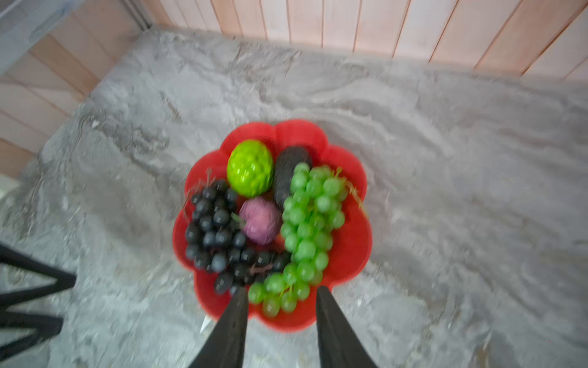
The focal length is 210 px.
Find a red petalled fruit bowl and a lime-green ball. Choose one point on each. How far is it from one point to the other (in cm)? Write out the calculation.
Red petalled fruit bowl: at (350, 253), depth ≈ 23.1 cm
Lime-green ball: at (250, 167), depth ≈ 26.0 cm
Difference in the image plane ≈ 14.9 cm
Depth difference = 26.0 - 23.1 = 2.9 cm
Total distance = √(difference in the image plane² + depth difference²) = √(14.9² + 2.9²) = 15.2 cm
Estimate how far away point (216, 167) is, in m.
0.315
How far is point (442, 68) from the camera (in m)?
0.353
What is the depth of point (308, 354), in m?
0.236
